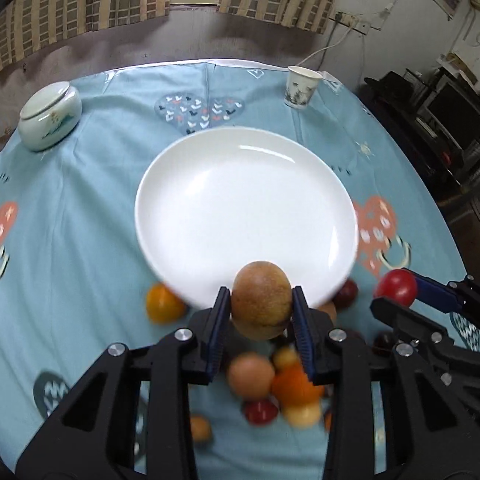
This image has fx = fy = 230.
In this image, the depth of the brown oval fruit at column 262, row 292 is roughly 11 cm.
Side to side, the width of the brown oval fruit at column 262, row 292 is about 3 cm.
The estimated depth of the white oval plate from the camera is 27 cm.
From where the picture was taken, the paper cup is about 36 cm away.
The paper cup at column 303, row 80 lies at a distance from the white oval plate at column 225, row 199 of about 30 cm.
